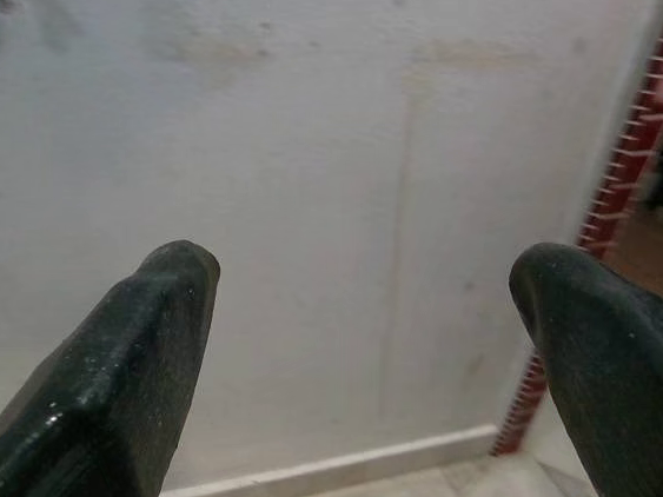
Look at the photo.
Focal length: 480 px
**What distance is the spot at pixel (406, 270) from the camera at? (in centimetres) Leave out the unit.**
67.6

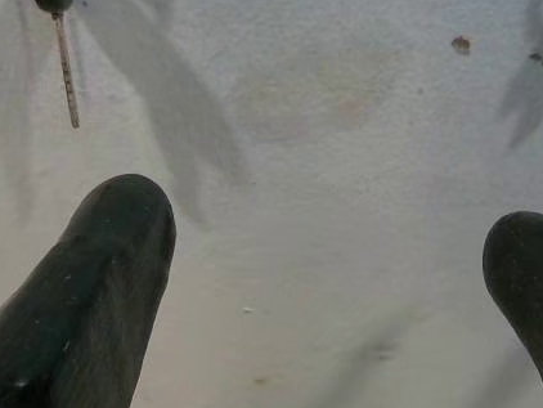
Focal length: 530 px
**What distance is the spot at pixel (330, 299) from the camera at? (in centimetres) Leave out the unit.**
29.5

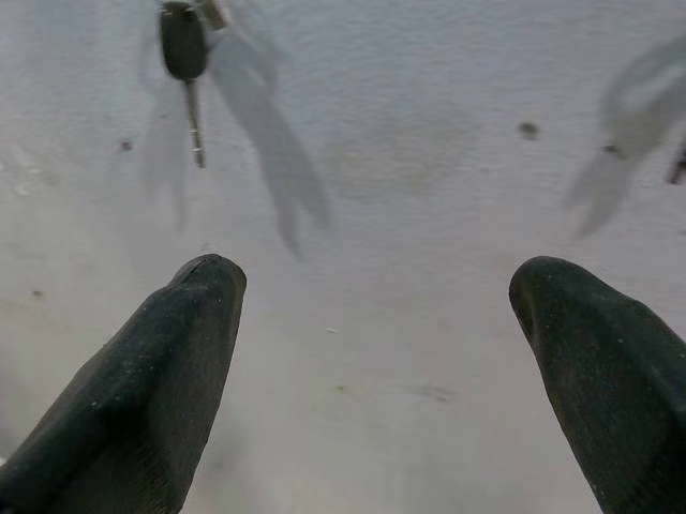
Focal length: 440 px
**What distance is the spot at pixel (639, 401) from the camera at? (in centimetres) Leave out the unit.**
6.2

